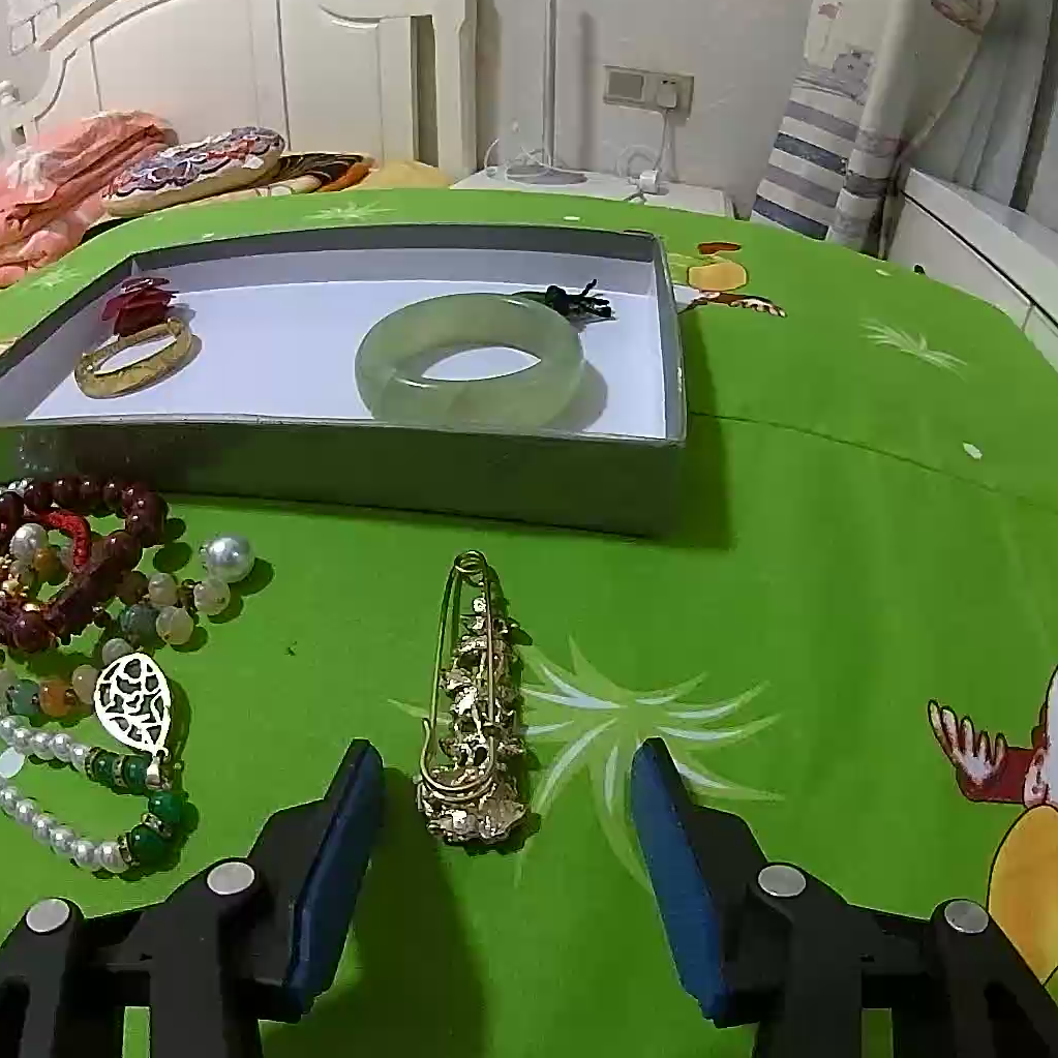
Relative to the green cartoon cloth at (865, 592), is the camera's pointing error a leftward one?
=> yes
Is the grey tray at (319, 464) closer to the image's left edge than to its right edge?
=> yes
